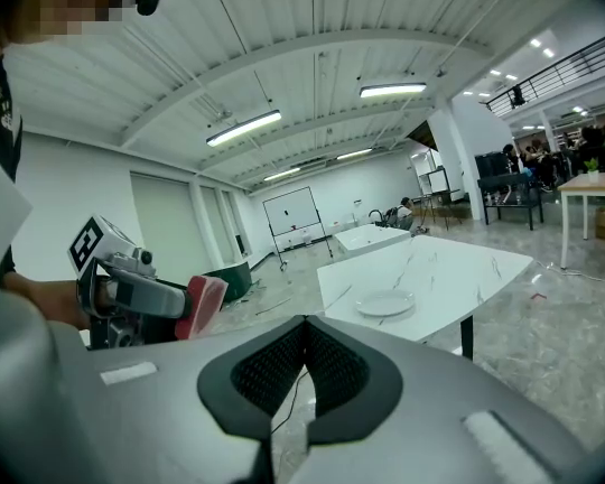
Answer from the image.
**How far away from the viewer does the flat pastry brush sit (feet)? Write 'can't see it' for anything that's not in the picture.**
can't see it

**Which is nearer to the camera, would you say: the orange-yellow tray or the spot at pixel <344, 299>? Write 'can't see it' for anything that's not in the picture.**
can't see it

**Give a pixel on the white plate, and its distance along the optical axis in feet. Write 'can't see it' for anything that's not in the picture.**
<385, 303>, 1.6 feet

